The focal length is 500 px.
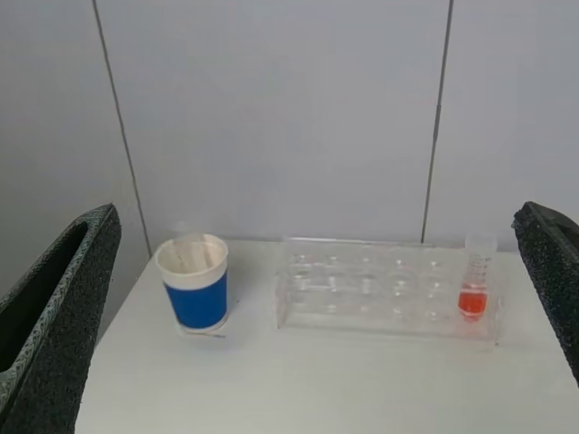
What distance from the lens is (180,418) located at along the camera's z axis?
47.5cm

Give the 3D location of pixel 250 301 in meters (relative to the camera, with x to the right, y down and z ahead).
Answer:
(-0.049, 0.105, 0.622)

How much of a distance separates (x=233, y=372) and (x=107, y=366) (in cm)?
13.9

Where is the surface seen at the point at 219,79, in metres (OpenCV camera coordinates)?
(-0.086, -0.166, 0.611)

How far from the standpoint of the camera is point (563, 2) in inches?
20.55

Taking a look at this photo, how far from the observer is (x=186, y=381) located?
515 millimetres

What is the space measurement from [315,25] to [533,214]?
49.7 cm

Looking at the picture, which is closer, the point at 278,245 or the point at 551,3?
the point at 551,3

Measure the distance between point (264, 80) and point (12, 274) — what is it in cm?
57.1

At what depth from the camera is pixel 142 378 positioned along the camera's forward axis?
0.519m

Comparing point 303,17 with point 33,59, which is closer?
point 303,17

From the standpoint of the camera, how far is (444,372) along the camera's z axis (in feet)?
1.681

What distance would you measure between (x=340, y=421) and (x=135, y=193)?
43.3 centimetres

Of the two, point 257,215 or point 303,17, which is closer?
point 303,17

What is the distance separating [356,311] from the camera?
0.579m

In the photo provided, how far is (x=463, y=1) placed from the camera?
1.742ft

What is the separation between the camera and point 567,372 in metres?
0.507

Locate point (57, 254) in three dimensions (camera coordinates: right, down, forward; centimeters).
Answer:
(-4.6, 0.7, 9.8)

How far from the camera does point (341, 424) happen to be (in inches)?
18.26

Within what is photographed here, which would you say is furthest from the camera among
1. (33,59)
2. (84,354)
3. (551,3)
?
(33,59)

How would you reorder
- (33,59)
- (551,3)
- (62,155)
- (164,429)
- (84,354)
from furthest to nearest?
(62,155)
(33,59)
(551,3)
(164,429)
(84,354)

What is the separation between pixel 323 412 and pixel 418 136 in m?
0.340

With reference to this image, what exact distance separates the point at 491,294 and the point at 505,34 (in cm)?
28.7
